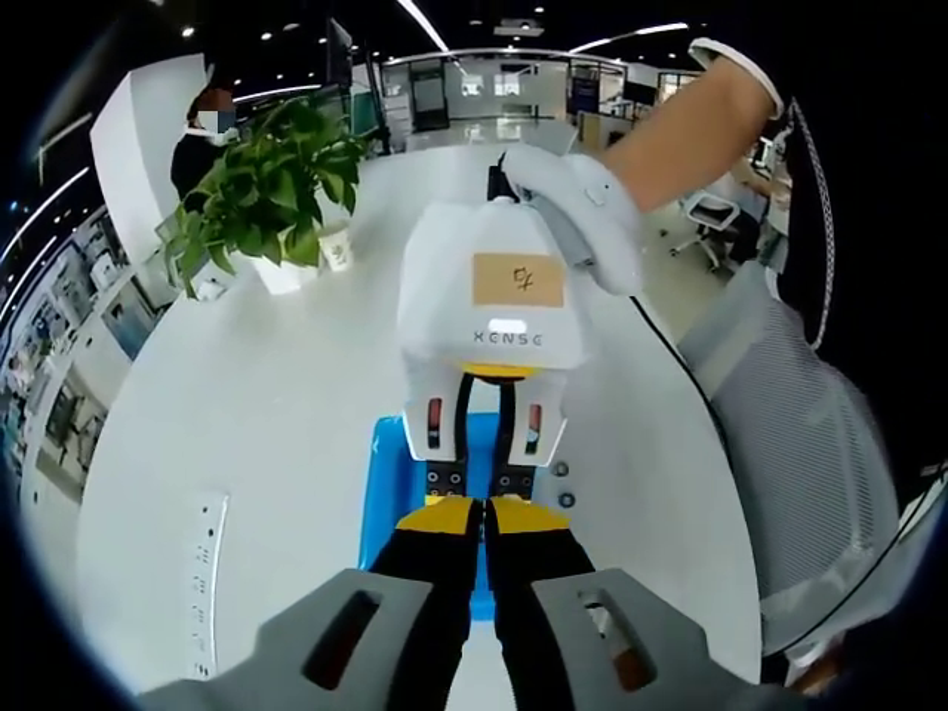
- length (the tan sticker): 25 millimetres.
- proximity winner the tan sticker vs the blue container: The tan sticker.
